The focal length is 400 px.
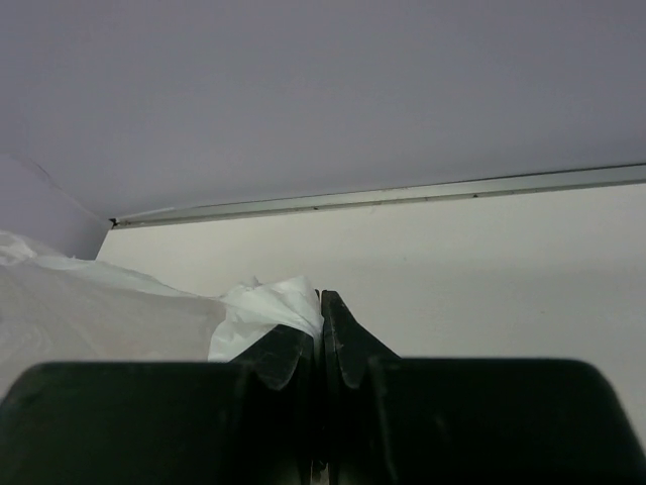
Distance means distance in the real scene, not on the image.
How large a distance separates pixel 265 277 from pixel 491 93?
0.399 m

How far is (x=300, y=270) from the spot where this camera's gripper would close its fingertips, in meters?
0.457

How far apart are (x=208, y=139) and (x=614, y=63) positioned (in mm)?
508

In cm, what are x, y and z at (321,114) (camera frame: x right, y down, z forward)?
(0.3, -16.4, 51.8)

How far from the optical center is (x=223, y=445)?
3.0 cm

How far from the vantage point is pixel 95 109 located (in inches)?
23.12

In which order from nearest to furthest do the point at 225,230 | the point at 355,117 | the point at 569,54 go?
the point at 569,54, the point at 355,117, the point at 225,230

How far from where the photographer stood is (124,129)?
62.1 centimetres

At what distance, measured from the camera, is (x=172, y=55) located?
1.540 ft

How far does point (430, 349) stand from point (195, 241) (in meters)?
0.466

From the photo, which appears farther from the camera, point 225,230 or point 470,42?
point 225,230

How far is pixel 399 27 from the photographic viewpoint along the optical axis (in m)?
0.390

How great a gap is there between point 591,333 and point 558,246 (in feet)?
0.351

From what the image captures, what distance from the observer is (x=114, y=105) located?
572 millimetres

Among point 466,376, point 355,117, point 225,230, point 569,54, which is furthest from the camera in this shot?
point 225,230

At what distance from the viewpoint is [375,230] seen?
585 millimetres

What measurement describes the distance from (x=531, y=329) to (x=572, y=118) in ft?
0.805

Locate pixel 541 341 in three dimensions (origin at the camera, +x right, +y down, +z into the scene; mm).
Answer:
(240, 108, 426)

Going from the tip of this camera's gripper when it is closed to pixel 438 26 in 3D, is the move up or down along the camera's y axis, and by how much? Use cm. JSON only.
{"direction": "up", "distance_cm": 22.7}

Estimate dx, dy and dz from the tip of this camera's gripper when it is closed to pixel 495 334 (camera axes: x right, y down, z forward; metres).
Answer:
(0.199, 0.086, 0.300)

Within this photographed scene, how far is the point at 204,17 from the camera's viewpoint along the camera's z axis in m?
0.416

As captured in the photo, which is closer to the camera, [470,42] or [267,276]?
[470,42]

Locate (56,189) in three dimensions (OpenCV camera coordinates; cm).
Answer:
(-55.5, -10.8, 82.9)

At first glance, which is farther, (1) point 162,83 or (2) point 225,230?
(2) point 225,230

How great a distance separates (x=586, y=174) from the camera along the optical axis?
497 millimetres

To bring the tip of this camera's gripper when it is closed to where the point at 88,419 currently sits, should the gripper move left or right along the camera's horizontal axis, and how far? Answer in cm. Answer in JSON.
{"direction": "left", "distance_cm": 1.8}

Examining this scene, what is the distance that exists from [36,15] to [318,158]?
0.379 metres
